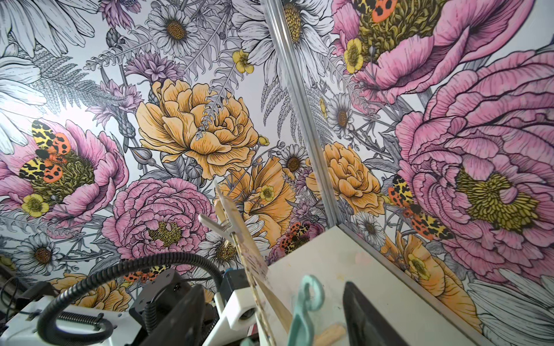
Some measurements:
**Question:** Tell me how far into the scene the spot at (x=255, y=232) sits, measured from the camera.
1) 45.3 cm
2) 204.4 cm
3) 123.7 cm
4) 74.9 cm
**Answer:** 4) 74.9 cm

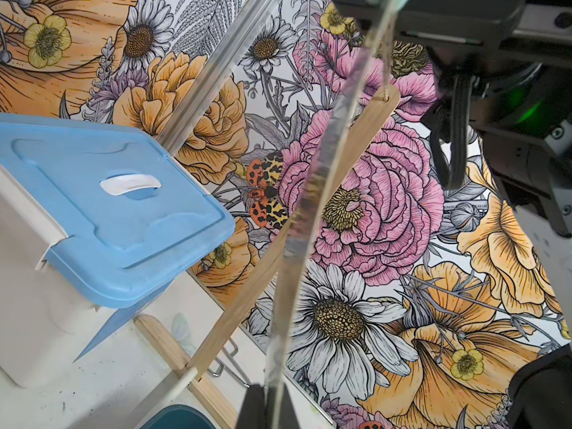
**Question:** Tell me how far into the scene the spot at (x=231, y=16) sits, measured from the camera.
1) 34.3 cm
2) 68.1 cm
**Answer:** 2) 68.1 cm

